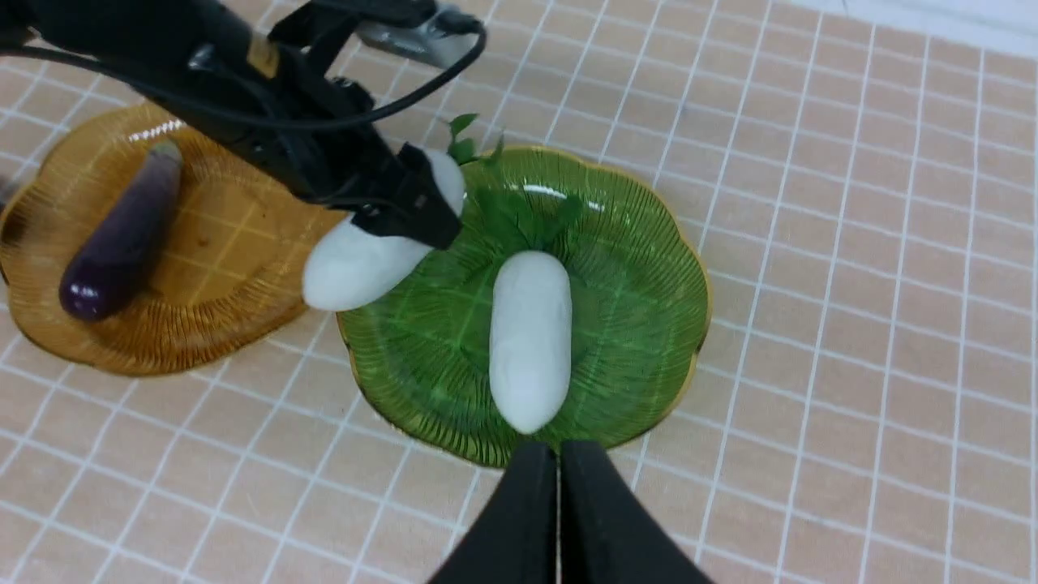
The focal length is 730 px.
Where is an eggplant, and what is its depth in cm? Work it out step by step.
Location: (117, 256)
Edges: (76, 317), (182, 169)
Size in the image = sqrt((182 - 76)^2 + (317 - 169)^2) = 182 px
True size: about 13.6 cm
Distance = focal length * true size / size in the image = 730 * 13.6 / 182 = 54.5 cm
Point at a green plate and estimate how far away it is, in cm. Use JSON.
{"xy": [639, 285], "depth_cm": 53.8}
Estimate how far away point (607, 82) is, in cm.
64.2
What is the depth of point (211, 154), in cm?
59.0
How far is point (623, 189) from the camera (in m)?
0.548
